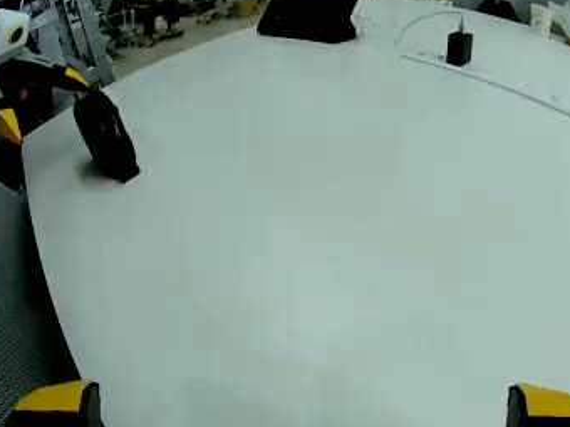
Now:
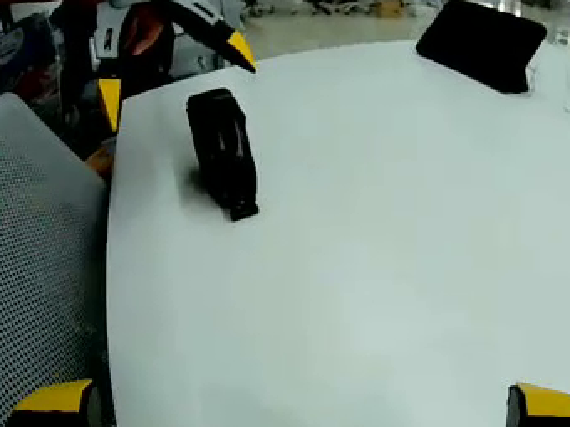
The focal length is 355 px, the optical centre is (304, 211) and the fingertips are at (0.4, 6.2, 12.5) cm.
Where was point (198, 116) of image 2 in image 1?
[82, 115]
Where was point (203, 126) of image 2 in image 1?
[87, 121]
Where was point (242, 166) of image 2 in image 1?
[121, 142]
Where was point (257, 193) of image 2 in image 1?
[136, 158]
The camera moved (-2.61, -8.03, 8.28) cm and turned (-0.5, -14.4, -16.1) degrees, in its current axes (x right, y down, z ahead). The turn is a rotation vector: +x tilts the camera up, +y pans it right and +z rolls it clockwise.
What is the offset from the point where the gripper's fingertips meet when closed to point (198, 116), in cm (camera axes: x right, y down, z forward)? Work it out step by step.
In image 1: (82, 115)
Lens distortion: too large to triangulate
Depth ≈ 28.4 cm
Right of the camera ≈ -9.0 cm
Down from the camera ≈ -8.1 cm
From the fingertips = (right, down, depth) − fingertips = (-9.0, -8.1, 28.4) − (0.4, 6.2, 12.5) = (-9.4, -14.3, 15.9) cm
Is that point where the fingertips would close? no
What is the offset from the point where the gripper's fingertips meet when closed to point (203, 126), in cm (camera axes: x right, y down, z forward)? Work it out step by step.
In image 1: (87, 121)
Lens distortion: too large to triangulate
Depth ≈ 28.3 cm
Right of the camera ≈ -8.4 cm
Down from the camera ≈ -7.1 cm
From the fingertips = (right, down, depth) − fingertips = (-8.4, -7.1, 28.3) − (0.4, 6.2, 12.5) = (-8.8, -13.3, 15.8) cm
Is that point where the fingertips would close? no
